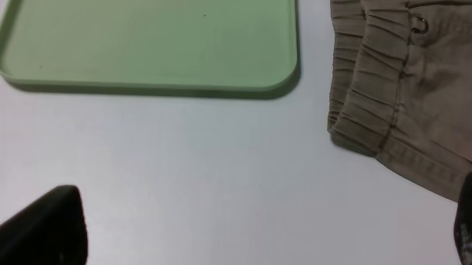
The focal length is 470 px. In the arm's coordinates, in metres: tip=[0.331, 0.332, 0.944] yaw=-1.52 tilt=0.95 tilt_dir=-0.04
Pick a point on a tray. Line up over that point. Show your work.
Tray: at (171, 11)
Spot straight below the gripper: below the image
Gap right in the image ≈ -0.051 m
Gap up in the image ≈ 0.259 m
Image right, in the arm's axes = (cos(yaw), sin(yaw)) = (cos(-1.52), sin(-1.52)) = (0.051, -0.999)
Image up, in the arm's axes = (-sin(yaw), cos(yaw)) = (0.999, 0.051)
Move = gap right × image right + gap up × image up = -0.051 × (0.051, -0.999) + 0.259 × (0.999, 0.051) = (0.256, 0.064) m
Goal = tip + move = (0.331, 0.332) + (0.256, 0.064) = (0.587, 0.396) m
Length of the move = √(0.256² + 0.064²) = 0.264 m
Lined up already (within 0.02 m)? 0.264 ≥ 0.02, so no
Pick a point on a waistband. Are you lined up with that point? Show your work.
Waistband: at (373, 65)
Spot straight below the gripper: below the image
Gap right in the image ≈ 0.123 m
Gap up in the image ≈ 0.189 m
Image right, in the arm's axes = (cos(yaw), sin(yaw)) = (cos(-1.52), sin(-1.52)) = (0.051, -0.999)
Image up, in the arm's axes = (-sin(yaw), cos(yaw)) = (0.999, 0.051)
Move = gap right × image right + gap up × image up = 0.123 × (0.051, -0.999) + 0.189 × (0.999, 0.051) = (0.195, -0.113) m
Goal = tip + move = (0.331, 0.332) + (0.195, -0.113) = (0.526, 0.219) m
Length of the move = √(0.195² + (-0.113)²) = 0.225 m
Lined up (within 0.02 m)? 0.225 ≥ 0.02, so no
